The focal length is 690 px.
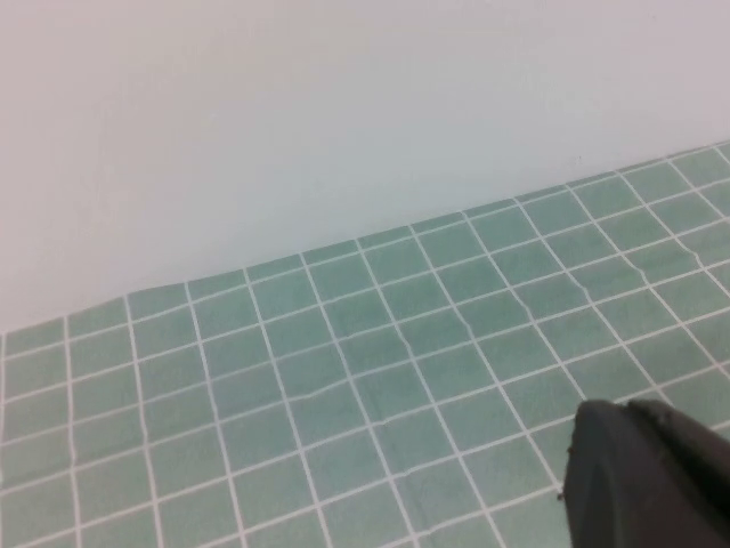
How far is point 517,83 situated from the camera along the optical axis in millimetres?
503

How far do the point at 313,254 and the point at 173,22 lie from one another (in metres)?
0.22

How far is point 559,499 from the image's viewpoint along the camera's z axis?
15.77 inches

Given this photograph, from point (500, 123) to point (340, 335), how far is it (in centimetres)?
20.0

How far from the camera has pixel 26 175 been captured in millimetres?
434

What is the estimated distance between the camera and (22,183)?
1.432 ft

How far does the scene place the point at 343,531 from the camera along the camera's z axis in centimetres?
40.2

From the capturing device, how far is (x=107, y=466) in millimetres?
451

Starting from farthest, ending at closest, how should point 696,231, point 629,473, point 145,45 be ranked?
point 696,231, point 145,45, point 629,473

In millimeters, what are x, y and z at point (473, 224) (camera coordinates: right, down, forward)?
(96, -48, 569)

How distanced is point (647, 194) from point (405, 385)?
0.876 feet

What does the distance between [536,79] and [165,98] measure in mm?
263

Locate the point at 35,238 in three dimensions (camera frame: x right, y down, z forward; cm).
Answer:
(-21.6, -3.0, 46.8)

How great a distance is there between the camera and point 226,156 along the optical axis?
46.8 cm

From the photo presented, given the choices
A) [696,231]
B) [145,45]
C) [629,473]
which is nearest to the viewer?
[629,473]

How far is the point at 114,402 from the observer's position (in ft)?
1.60

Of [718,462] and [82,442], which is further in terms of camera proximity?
[82,442]

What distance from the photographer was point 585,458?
0.11 m

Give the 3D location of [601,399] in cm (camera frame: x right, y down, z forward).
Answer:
(15.2, 7.3, 43.5)

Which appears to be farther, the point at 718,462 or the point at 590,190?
the point at 590,190

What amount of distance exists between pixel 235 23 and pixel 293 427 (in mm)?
252

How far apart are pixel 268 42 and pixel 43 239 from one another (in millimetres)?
203

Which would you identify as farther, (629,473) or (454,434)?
(454,434)
